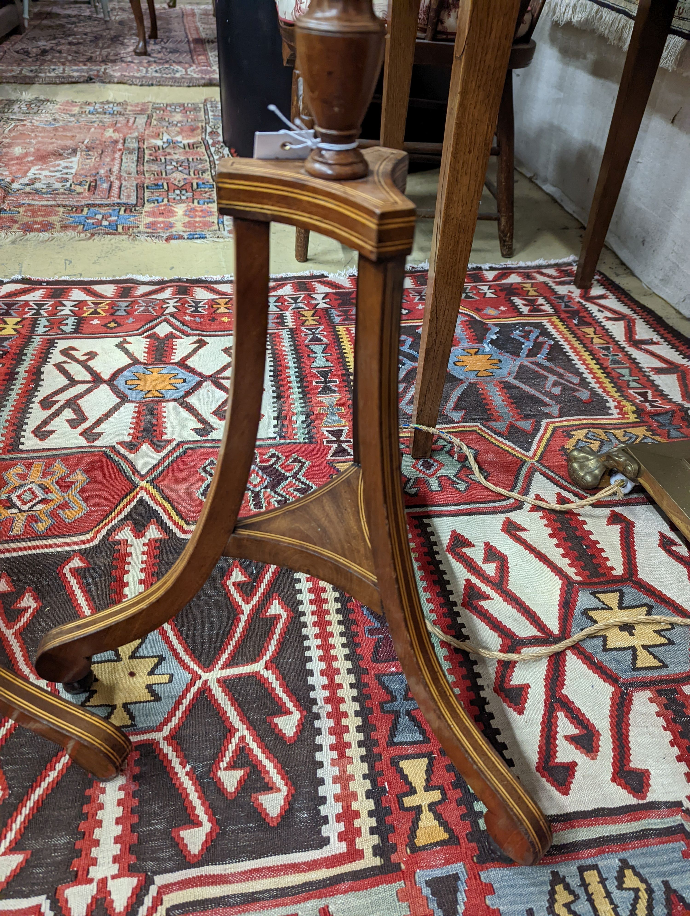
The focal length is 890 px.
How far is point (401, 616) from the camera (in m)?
0.789
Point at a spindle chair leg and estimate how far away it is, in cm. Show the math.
Location: (507, 167)
Endpoints: (505, 256), (509, 70)
Apparent span = √((509 − 505)² + (256 − 70)²) = 186 px
Real span ≈ 35.7 cm
Depth = focal length × real span ÷ apparent span = 890 × 35.7 ÷ 186 = 170.8 cm
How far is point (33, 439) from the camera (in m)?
1.225
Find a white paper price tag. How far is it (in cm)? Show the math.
Location: (282, 144)
Endpoints: (254, 147), (314, 139)
Apparent span = √((314 − 254)² + (147 − 139)²) = 61 px
Real span ≈ 4.8 cm
Depth = focal length × real span ÷ apparent span = 890 × 4.8 ÷ 61 = 70.0 cm
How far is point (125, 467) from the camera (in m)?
1.183
